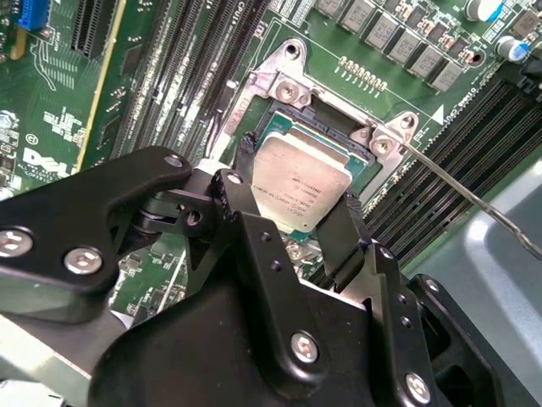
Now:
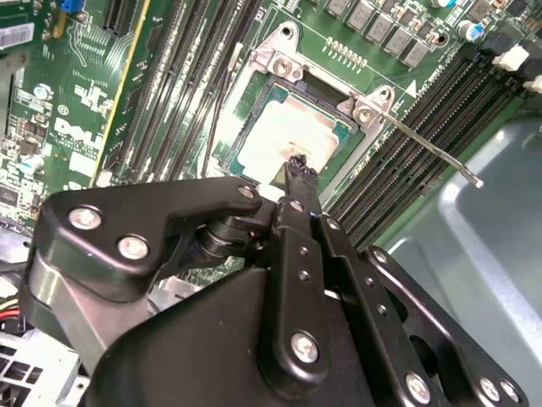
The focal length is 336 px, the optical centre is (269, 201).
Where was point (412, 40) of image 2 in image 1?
[441, 59]
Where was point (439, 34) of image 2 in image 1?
[475, 52]
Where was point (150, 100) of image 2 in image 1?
[132, 128]
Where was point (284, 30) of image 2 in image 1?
[289, 49]
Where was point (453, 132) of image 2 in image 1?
[485, 164]
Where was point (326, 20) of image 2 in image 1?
[339, 36]
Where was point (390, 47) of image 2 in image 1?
[417, 68]
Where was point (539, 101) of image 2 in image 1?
out of view
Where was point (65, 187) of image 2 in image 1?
hidden
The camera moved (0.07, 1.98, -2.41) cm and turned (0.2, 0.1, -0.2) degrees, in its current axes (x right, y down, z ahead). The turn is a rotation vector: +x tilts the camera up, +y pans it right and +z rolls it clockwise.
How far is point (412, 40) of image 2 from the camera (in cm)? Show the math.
Same point in image 1: (441, 59)
Lens distortion: small
Corrected for the turn = (441, 59) rotated by (-0.2, -0.1, 0.2) degrees = (441, 61)
Disparity in x = 441 − 412 = 29 px
Pixels from centre = 441 − 269 = 172 px
Depth = (focal length × move right − pixels from centre × move ahead) ÷ disparity = (336 × 0.07 − 172 × (-2.41)) ÷ 29 = (23.52 − (-414.52)) ÷ 29 = 438.04 ÷ 29 = 15.1 cm
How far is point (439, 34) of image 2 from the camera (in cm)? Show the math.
Same point in image 1: (475, 52)
Lens distortion: small
Corrected for the turn = (475, 52) rotated by (-0.2, -0.1, 0.2) degrees = (474, 54)
Disparity in x = 474 − 439 = 35 px
Pixels from centre = 474 − 269 = 205 px
Depth = (focal length × move right − pixels from centre × move ahead) ÷ disparity = (336 × 0.07 − 205 × (-2.41)) ÷ 35 = (23.52 − (-494.05)) ÷ 35 = 517.57 ÷ 35 = 14.8 cm
